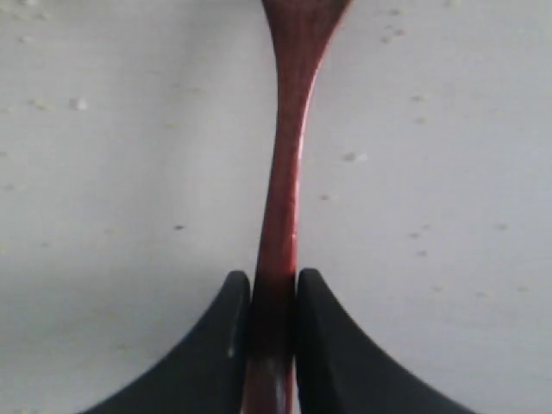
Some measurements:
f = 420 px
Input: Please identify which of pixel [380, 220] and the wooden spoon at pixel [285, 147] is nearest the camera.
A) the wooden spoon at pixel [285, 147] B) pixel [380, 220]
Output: A
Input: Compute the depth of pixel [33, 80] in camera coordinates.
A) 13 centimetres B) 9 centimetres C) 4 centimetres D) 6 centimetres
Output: A
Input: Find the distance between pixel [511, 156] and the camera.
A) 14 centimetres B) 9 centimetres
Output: A
